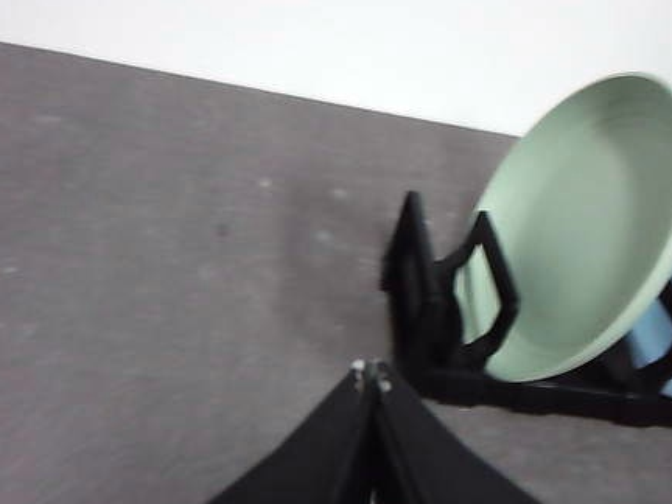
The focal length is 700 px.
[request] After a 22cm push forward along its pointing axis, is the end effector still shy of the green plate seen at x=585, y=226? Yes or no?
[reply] Yes
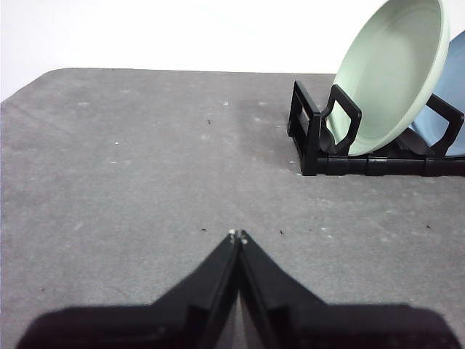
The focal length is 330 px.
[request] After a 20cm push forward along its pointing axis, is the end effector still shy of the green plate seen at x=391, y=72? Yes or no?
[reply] Yes
